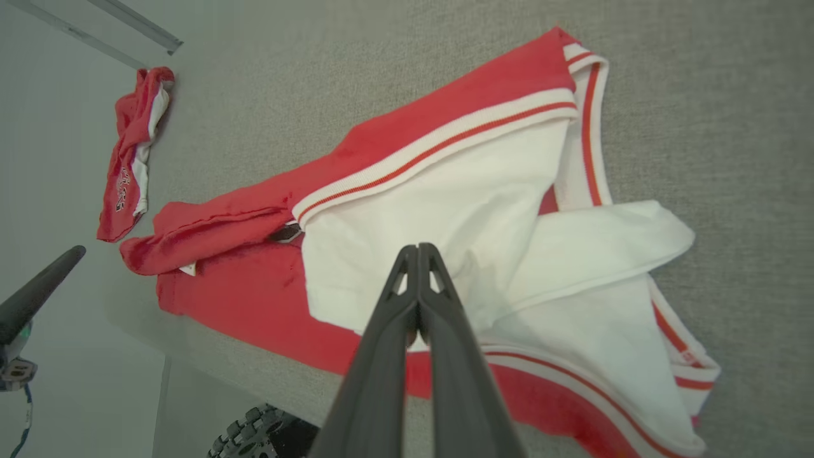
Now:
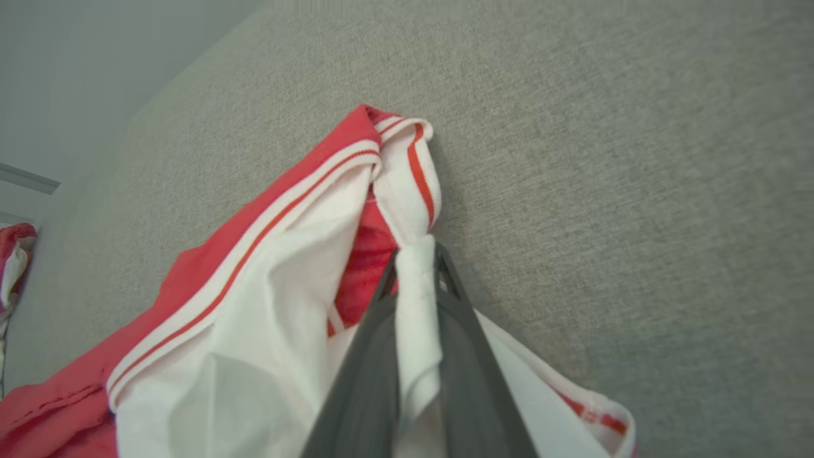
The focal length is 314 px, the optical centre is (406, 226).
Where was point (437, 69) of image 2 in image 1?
[636, 0]
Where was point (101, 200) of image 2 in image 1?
[250, 59]
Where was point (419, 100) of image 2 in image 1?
[609, 25]
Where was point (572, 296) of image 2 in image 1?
[700, 226]
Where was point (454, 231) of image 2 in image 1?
[612, 154]
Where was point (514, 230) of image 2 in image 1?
[668, 164]
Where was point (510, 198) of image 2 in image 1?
[674, 137]
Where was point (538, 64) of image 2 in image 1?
[740, 22]
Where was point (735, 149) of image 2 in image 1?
out of view
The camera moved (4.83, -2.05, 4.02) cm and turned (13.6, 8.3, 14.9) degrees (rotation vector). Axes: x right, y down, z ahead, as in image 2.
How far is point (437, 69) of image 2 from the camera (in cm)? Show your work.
Same point in image 1: (636, 0)
Lens distortion: too large to triangulate
Depth by eye ≈ 15.1 cm
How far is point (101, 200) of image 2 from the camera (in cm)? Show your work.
Same point in image 1: (250, 59)
Lens distortion: too large to triangulate
Depth by eye ≈ 29.7 cm
